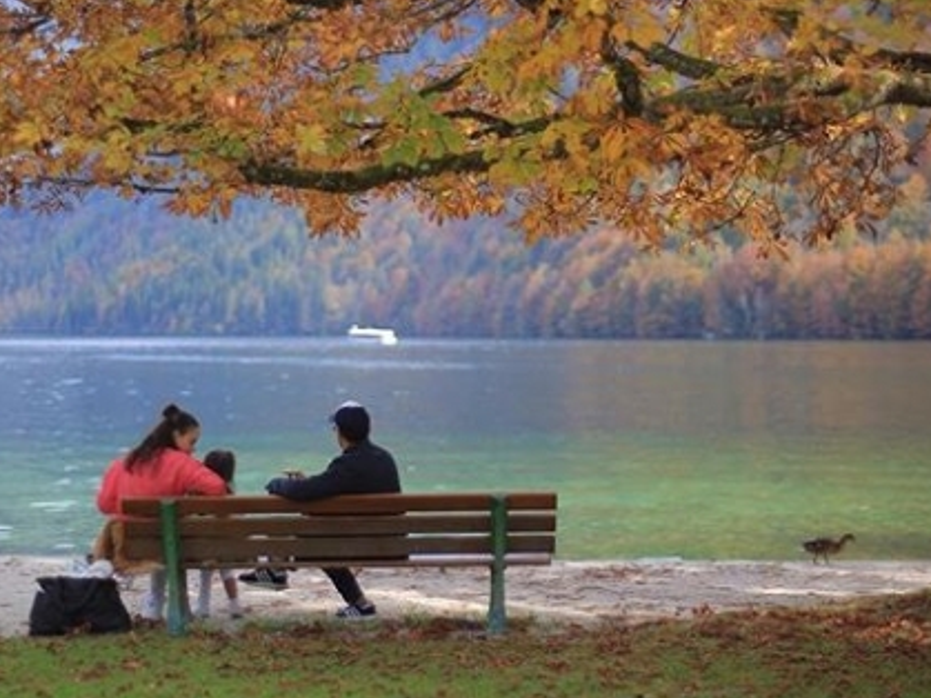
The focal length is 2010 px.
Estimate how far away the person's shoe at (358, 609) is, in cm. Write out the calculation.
Edge pixels: (334, 615), (376, 609)
Real size across the line of sight ~ 31.1 cm
Apparent size = sqrt((376 - 334)**2 + (615 - 609)**2) = 42 px
Distance = focal length * real size / apparent size = 2010 * 31.1 / 42 = 1488.4 cm
